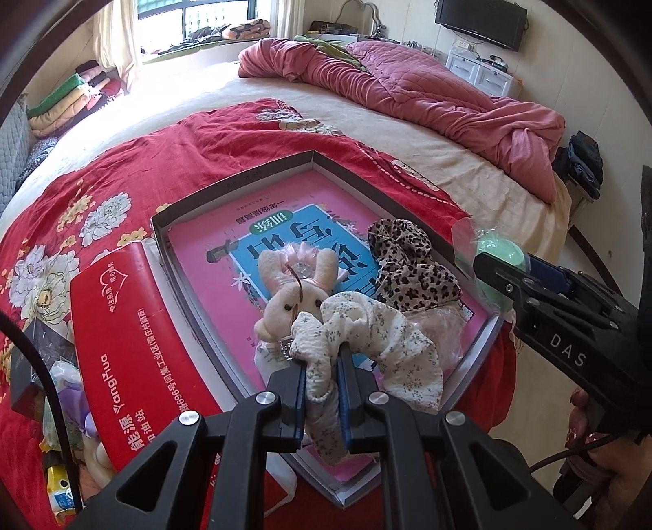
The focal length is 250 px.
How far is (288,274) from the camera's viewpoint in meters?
0.17

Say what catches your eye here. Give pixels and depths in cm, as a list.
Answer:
- tray (244,179): 26.9 cm

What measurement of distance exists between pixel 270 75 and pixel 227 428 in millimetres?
1111

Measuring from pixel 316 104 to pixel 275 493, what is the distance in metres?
0.72

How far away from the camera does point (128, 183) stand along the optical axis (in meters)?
0.30

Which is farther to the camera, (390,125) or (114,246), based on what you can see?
(390,125)

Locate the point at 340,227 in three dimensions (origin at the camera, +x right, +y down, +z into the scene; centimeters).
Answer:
(1.8, -6.2, 26.2)

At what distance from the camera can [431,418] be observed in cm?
6.9

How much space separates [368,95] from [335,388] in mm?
724

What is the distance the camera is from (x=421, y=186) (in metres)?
0.31

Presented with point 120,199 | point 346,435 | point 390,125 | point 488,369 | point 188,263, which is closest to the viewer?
point 346,435

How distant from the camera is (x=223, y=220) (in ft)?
0.82

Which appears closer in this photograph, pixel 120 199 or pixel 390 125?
pixel 120 199

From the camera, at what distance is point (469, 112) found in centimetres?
46.7

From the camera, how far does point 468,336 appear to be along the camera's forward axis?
0.661 feet

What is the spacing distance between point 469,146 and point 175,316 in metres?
0.66

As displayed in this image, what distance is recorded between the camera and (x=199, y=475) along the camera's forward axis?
0.162ft

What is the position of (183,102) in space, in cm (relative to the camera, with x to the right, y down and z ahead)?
(-45.6, -59.4, 55.6)
